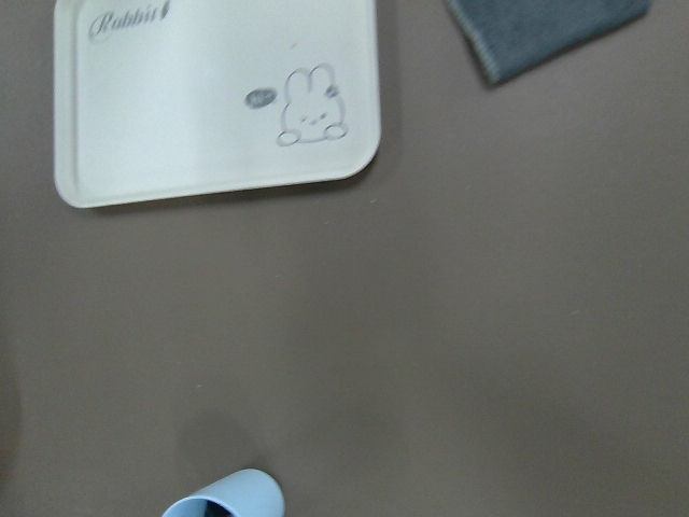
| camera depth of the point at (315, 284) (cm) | 41.3 |
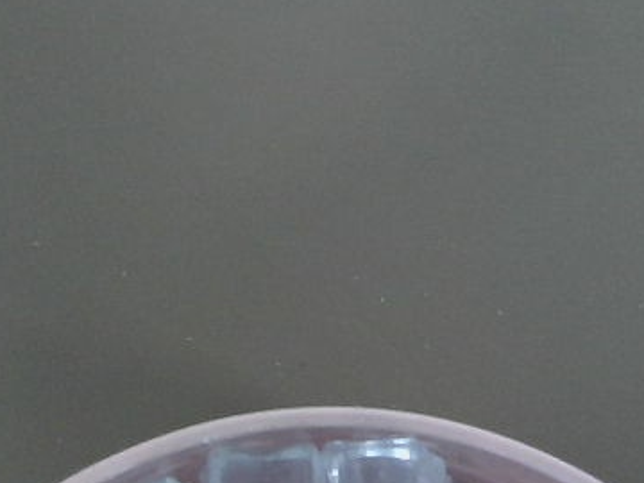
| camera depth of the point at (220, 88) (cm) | 26.7 |
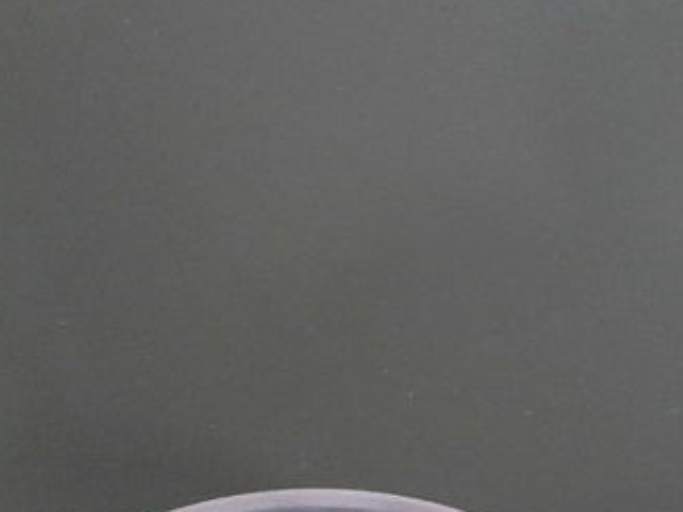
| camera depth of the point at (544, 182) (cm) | 30.8 |
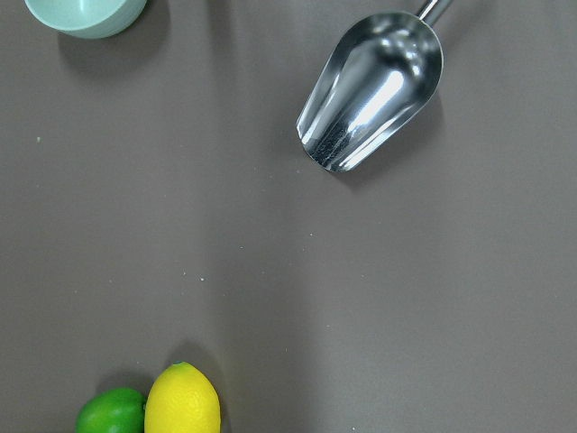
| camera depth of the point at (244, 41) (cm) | 43.5 |
